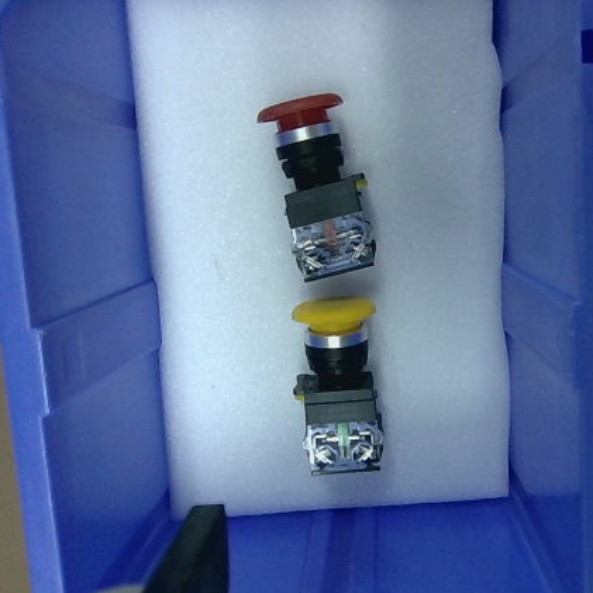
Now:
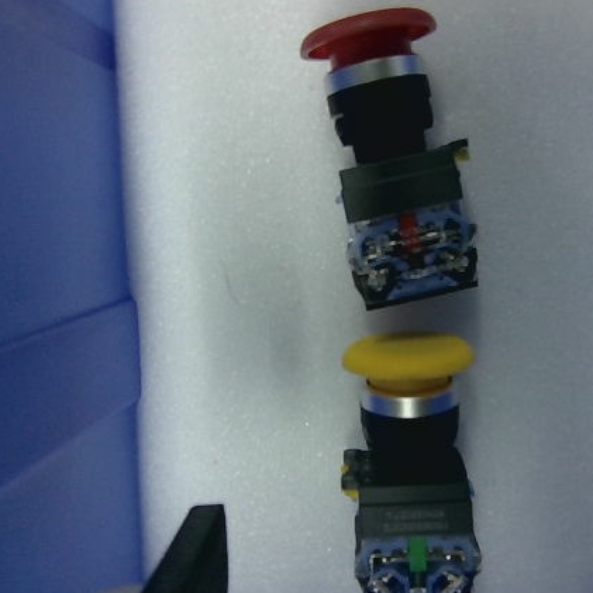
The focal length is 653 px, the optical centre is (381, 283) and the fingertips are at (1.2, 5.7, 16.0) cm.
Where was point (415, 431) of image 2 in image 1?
[339, 357]
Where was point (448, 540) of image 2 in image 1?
[362, 424]
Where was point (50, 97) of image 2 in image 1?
[99, 156]
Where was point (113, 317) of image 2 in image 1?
[142, 292]
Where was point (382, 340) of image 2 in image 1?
[317, 301]
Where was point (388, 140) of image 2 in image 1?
[315, 174]
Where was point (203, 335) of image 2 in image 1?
[201, 303]
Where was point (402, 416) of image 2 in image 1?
[330, 347]
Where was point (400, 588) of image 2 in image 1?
[333, 456]
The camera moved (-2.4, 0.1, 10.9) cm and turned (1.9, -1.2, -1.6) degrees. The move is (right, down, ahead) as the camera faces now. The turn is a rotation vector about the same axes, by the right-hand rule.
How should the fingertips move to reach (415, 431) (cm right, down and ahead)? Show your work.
In image 1: (339, 357)
Lens distortion: small
With the camera's turn undone = (339, 357) rotated by (-1.9, 1.2, 1.6) degrees = (350, 378)
Disparity in x = 350 - 415 = -65 px
Pixels from centre = 350 - 381 = -31 px
Depth = (focal length · move right - pixels from centre · move ahead) / disparity = (653 · (-2.4) - (-31) · 10.9) / (-65) = (-1567.2 - (-337.9)) / (-65) = -1229.3 / (-65) = 18.9 cm
Right of the camera = (x - centre x) · depth / focal length = (415 - 381) · 18.9 / 653 = 1.0 cm
Down from the camera = (y - centre y) · depth / focal length = (431 - 283) · 18.9 / 653 = 4.3 cm
Offset = (right, down, depth) - fingertips = (1.0, 4.3, 18.9) - (1.2, 5.7, 16.0) = (-0.2, -1.4, 2.9) cm
Is that point where the fingertips would close? no
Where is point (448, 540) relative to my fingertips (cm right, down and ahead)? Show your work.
In image 1: (362, 424)
Lens distortion: small
With the camera's turn undone = (362, 424) rotated by (-1.9, 1.2, 1.6) degrees = (371, 446)
Disparity in y = 446 - 540 = -94 px
Pixels from centre = 446 - 283 = 163 px
Depth = (focal length · move down - pixels from centre · move ahead) / disparity = (653 · 0.1 - 163 · 10.9) / (-94) = (65.3 - 1776.7) / (-94) = -1711.4 / (-94) = 18.2 cm
Right of the camera = (x - centre x) · depth / focal length = (448 - 381) · 18.2 / 653 = 1.9 cm
Down from the camera = (y - centre y) · depth / focal length = (540 - 283) · 18.2 / 653 = 7.2 cm
Offset = (right, down, depth) - fingertips = (1.9, 7.2, 18.2) - (1.2, 5.7, 16.0) = (0.7, 1.5, 2.2) cm
Is that point where the fingertips would close? no
